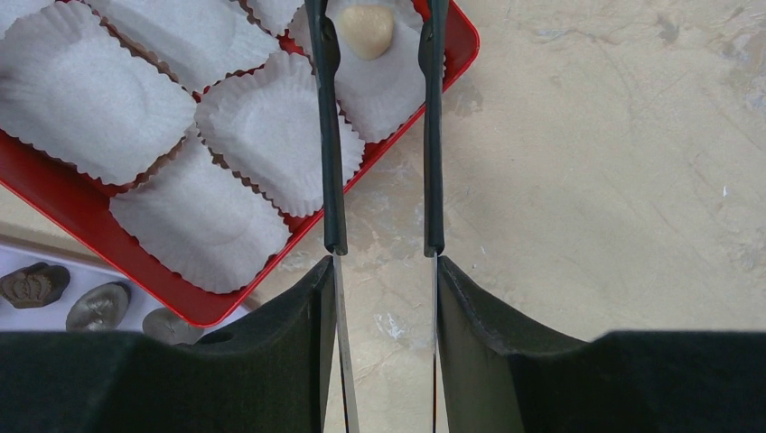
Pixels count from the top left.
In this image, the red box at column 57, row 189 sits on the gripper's left.
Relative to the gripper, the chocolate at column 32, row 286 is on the left.
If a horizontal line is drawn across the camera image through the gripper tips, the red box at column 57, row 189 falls above it.
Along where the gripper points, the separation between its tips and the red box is 4.5cm.
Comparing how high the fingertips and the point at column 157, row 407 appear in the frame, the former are higher.
